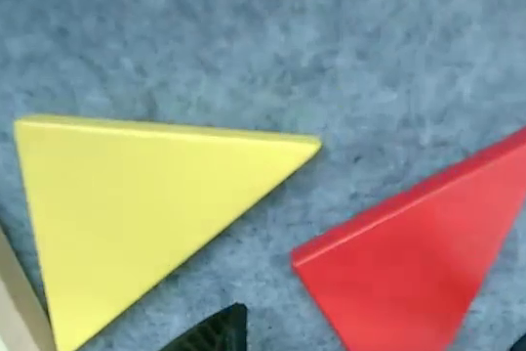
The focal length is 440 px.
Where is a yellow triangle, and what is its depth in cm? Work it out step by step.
Position in the image: (128, 196)
Edge pixels: (83, 118), (193, 252)
Size in pixels = √((193 - 83)² + (252 - 118)²) = 173 px
Physical size ≈ 4.1 cm
Distance from the camera = focal length · physical size / size in pixels = 440 · 4.1 / 173 = 10.4 cm
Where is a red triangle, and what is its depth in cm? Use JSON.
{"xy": [394, 276], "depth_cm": 11.3}
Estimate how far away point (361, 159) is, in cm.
11.0
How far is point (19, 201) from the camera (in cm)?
11.8
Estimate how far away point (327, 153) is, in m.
0.109
